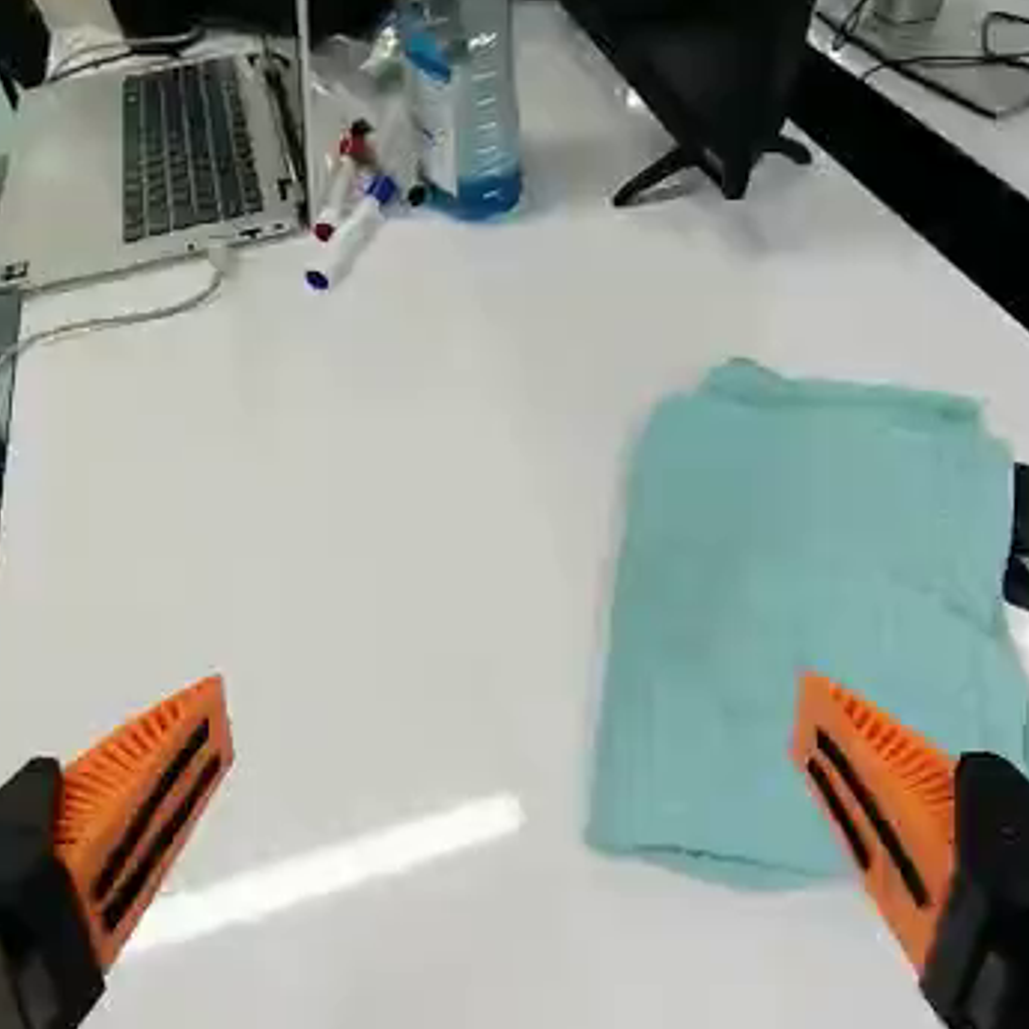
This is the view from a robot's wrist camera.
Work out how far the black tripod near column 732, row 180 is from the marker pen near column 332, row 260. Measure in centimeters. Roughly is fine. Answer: 26
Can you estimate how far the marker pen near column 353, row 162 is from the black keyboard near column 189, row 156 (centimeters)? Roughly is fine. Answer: 14
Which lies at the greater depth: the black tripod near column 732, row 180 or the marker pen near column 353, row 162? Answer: marker pen
